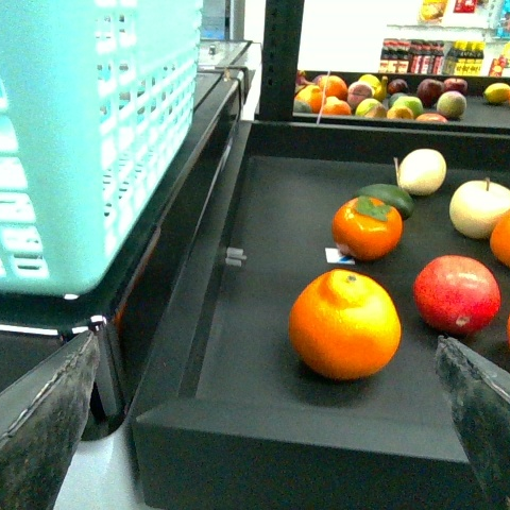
### Fingertips to the turquoise basket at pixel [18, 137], what's the distance in cm? Use a full sentence.
Measured at the fingertips, my distance to the turquoise basket is 10.9 centimetres.

### Sideways adjustment for the red apple in cm? Use a full sentence.
The lateral offset of the red apple from the gripper fingertips is 20.6 centimetres right.

### What's the along-axis gap between the gripper tips and the red apple in cm? Use a full sentence.
The gripper's remaining advance to be level with the red apple is 24.7 centimetres.

